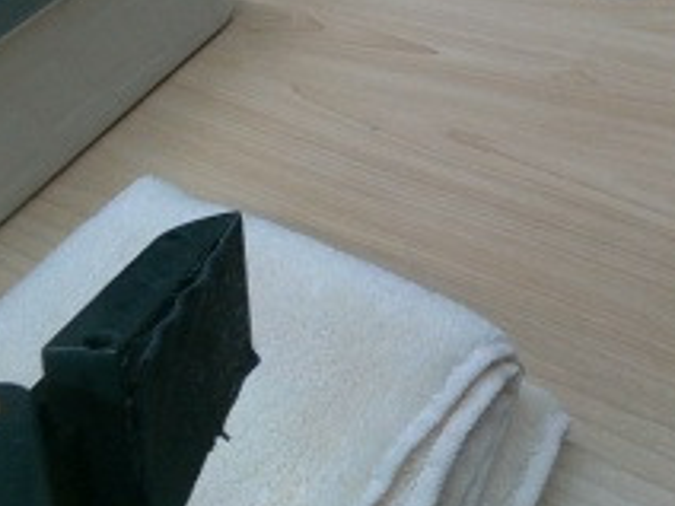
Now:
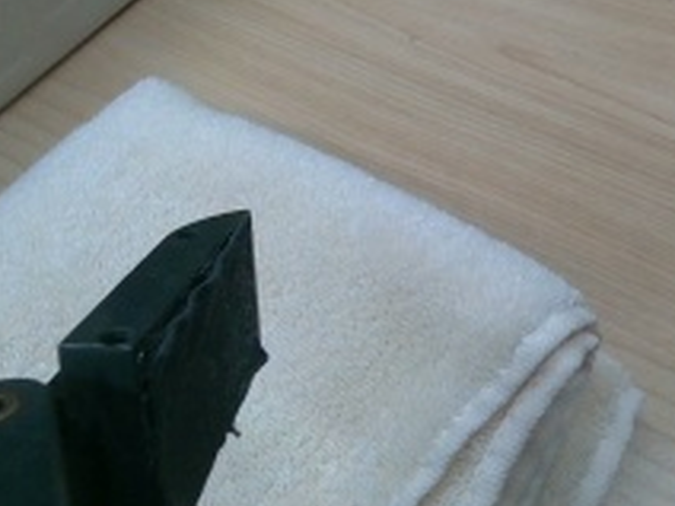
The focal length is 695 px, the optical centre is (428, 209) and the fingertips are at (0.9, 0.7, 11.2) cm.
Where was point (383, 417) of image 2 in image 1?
[343, 442]
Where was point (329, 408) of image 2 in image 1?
[299, 439]
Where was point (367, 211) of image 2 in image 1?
[327, 276]
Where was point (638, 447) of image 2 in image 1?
[568, 465]
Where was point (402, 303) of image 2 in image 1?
[356, 348]
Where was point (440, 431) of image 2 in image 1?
[388, 448]
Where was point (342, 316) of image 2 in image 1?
[308, 362]
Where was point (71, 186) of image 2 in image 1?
[82, 269]
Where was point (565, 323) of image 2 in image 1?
[486, 354]
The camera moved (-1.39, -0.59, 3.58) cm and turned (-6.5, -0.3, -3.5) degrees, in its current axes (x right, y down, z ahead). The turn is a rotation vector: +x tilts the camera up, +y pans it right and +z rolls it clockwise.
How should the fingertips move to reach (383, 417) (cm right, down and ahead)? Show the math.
Match in image 1: (343, 442)
Lens distortion: small
Without the rotation = (343, 442) rotated by (6.5, 0.3, 3.5) degrees = (338, 352)
Parallax in y = 352 − 417 = -65 px
Pixels from centre = 352 − 209 = 143 px
Depth = (focal length × move down − pixels from centre × move ahead) / parallax = (695 × (-0.59) − 143 × 3.58) / (-65) = (-410.05 − 511.94) / (-65) = -921.99 / (-65) = 14.2 cm
Right of the camera = (x − centre x) × depth / focal length = (383 − 428) × 14.2 / 695 = -0.9 cm
Down from the camera = (y − centre y) × depth / focal length = (417 − 209) × 14.2 / 695 = 4.2 cm
Offset = (right, down, depth) − fingertips = (-0.9, 4.2, 14.2) − (0.9, 0.7, 11.2) = (-1.8, 3.5, 3.0) cm
Between the fingers? no
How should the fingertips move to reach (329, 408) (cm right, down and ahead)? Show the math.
Match in image 1: (299, 439)
Lens distortion: small
Without the rotation = (299, 439) rotated by (6.5, 0.3, 3.5) degrees = (295, 346)
Parallax in y = 346 − 408 = -62 px
Pixels from centre = 346 − 209 = 137 px
Depth = (focal length × move down − pixels from centre × move ahead) / parallax = (695 × (-0.59) − 137 × 3.58) / (-62) = (-410.05 − 490.46) / (-62) = -900.51 / (-62) = 14.5 cm
Right of the camera = (x − centre x) × depth / focal length = (329 − 428) × 14.5 / 695 = -2.1 cm
Down from the camera = (y − centre y) × depth / focal length = (408 − 209) × 14.5 / 695 = 4.2 cm
Offset = (right, down, depth) − fingertips = (-2.1, 4.2, 14.5) − (0.9, 0.7, 11.2) = (-3.0, 3.5, 3.3) cm
Between the fingers? no
